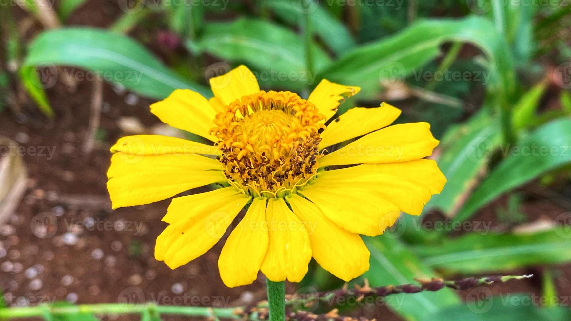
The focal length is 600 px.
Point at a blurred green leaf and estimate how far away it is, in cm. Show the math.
Pixel: (422, 52)
Edge pixels: (319, 73), (507, 49)
Size in pixels = √((507 − 319)² + (73 − 49)²) = 190 px
Actual size ≈ 6.3 cm
Distance from the camera = focal length × actual size / size in pixels = 600 × 6.3 / 190 = 19.9 cm
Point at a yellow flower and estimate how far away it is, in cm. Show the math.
Pixel: (276, 177)
Edge pixels: (107, 175), (445, 179)
Size in pixels = √((445 − 107)² + (179 − 175)²) = 338 px
Actual size ≈ 6.4 cm
Distance from the camera = focal length × actual size / size in pixels = 600 × 6.4 / 338 = 11.4 cm
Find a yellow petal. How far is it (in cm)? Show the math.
Pixel: (386, 146)
Edge pixels: (319, 160), (432, 136)
Size in pixels = √((432 − 319)² + (160 − 136)²) = 116 px
Actual size ≈ 2.2 cm
Distance from the camera = focal length × actual size / size in pixels = 600 × 2.2 / 116 = 11.4 cm
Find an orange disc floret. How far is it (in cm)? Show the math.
Pixel: (269, 142)
Edge pixels: (224, 167), (322, 114)
Size in pixels = √((322 − 224)² + (167 − 114)²) = 111 px
Actual size ≈ 2.2 cm
Distance from the camera = focal length × actual size / size in pixels = 600 × 2.2 / 111 = 11.9 cm
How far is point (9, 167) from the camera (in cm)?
21.5
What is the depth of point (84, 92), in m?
0.280
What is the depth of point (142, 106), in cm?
27.9
